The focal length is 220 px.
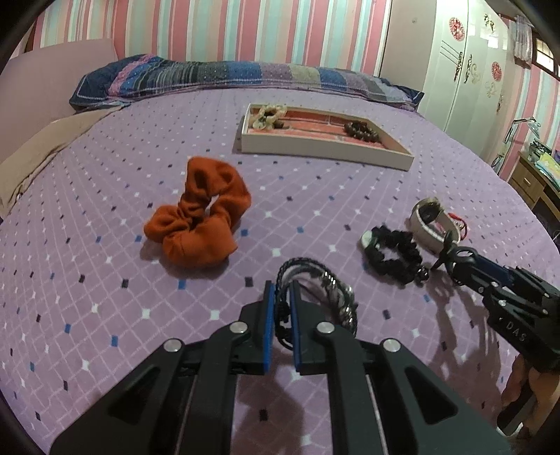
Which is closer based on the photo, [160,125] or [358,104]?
[160,125]

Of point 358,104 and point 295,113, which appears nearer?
point 295,113

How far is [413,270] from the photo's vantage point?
173 millimetres

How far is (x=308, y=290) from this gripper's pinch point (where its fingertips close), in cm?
3.2

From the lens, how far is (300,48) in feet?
4.146

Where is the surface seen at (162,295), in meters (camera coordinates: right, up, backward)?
(-0.092, -0.051, -0.144)

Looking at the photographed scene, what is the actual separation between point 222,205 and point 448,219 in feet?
0.904

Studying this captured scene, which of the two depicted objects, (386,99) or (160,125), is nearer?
(160,125)

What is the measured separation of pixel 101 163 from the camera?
290mm

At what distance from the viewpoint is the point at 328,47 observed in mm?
1269

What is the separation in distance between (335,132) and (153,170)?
400 millimetres

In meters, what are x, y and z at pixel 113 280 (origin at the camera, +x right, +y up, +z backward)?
(-0.145, -0.044, -0.142)

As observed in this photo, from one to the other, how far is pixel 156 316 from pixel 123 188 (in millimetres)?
203

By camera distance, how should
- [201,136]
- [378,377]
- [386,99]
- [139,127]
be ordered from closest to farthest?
[378,377], [201,136], [139,127], [386,99]

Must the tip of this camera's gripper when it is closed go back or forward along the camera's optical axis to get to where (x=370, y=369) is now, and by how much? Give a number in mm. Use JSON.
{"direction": "back", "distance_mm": 71}

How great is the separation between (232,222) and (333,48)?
1.913 meters

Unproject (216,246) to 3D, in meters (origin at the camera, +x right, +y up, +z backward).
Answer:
(-0.046, -0.012, -0.149)

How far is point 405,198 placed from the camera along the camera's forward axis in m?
0.288

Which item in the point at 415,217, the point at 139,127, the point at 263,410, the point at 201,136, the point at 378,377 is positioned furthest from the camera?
the point at 139,127

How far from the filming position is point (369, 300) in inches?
6.40

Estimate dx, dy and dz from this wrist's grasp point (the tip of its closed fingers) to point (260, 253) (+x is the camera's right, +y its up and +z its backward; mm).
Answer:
(-17, 14, -55)

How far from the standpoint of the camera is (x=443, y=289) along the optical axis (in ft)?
0.565

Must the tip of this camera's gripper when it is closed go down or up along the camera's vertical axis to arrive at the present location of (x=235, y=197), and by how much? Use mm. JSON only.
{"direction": "up", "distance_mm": 63}

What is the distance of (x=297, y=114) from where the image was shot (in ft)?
1.671

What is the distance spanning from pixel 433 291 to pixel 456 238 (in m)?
0.089

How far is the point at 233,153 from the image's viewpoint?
33.1 cm

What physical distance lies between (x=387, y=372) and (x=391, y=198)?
0.913 feet
